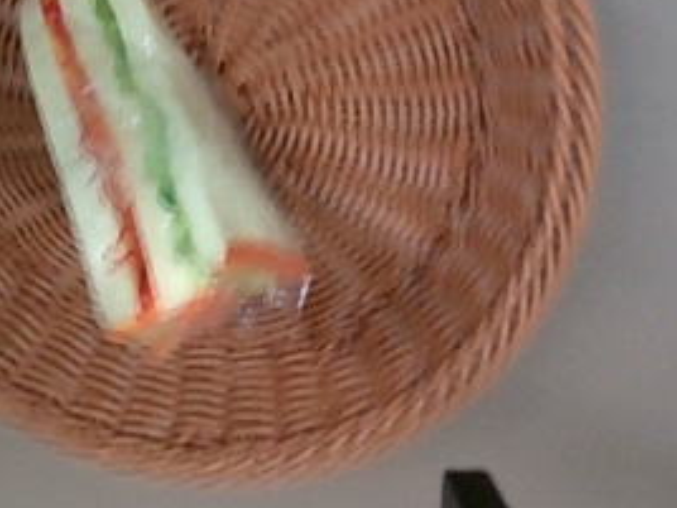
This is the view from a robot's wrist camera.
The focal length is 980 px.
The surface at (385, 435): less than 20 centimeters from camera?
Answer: Nope.
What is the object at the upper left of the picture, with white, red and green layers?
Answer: It is a sandwich in clear plastic wrapping.
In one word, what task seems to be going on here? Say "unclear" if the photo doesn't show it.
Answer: Unclear
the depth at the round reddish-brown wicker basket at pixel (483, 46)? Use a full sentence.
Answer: From where the picture was taken, the round reddish-brown wicker basket at pixel (483, 46) is about 36.9 centimeters away.
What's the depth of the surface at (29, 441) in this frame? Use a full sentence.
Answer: In camera coordinates, the surface at (29, 441) has a depth of 46.9 centimeters.
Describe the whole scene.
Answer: A wrapped sandwich with red and green fillings lies in a round, reddish-brown wicker basket. The basket sits on a plain grey surface and is partly cut off by the photo's edges. A small dark object, possibly part of the gripper, shows at the bottom edge.
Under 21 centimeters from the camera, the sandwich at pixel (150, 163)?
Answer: Nope.
